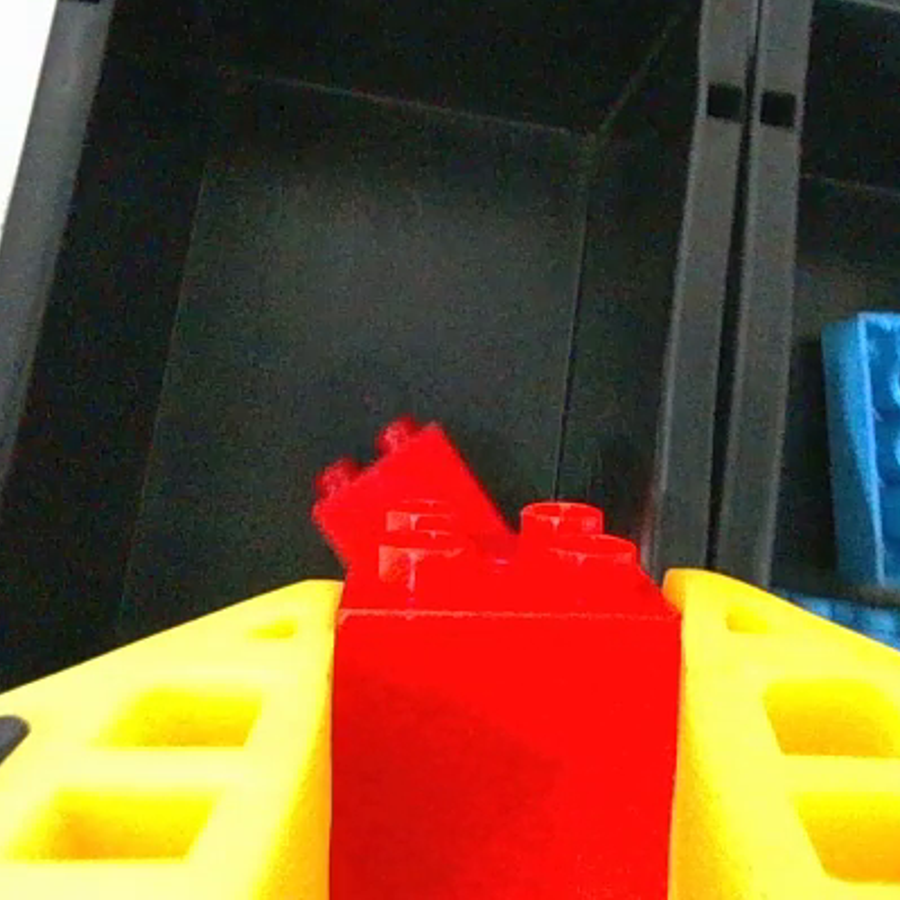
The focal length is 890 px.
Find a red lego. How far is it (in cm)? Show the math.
Position in the image: (497, 743)
Edge pixels: (334, 659), (680, 659)
Apparent span = 680 - 334 = 346 px
Actual span: about 2.9 cm
Depth = focal length * actual span / apparent span = 890 * 2.9 / 346 = 7.5 cm
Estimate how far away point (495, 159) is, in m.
0.231
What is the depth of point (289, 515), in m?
0.211
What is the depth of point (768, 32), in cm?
16.1
